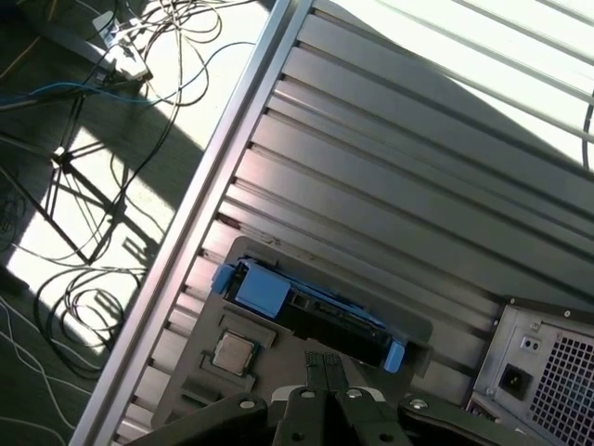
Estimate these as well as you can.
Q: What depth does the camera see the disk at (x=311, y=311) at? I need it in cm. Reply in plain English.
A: The disk at (x=311, y=311) is at a depth of 21.7 centimeters.
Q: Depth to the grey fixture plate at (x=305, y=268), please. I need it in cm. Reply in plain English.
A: The grey fixture plate at (x=305, y=268) is at a depth of 36.9 centimeters.
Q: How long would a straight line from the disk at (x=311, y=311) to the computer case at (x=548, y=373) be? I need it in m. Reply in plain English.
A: The straight-line distance between the disk at (x=311, y=311) and the computer case at (x=548, y=373) is 0.231 meters.
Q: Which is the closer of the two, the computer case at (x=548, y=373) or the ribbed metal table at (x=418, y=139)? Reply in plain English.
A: For the computer case at (x=548, y=373) versus the ribbed metal table at (x=418, y=139), closer to the camera is the computer case.
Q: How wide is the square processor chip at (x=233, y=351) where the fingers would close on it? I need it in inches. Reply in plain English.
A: Side to side, the width of the square processor chip at (x=233, y=351) is about 1.3 inches.
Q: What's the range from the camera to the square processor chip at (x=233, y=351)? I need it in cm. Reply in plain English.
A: Along the camera's viewing axis, the square processor chip at (x=233, y=351) is 34.7 centimeters out.
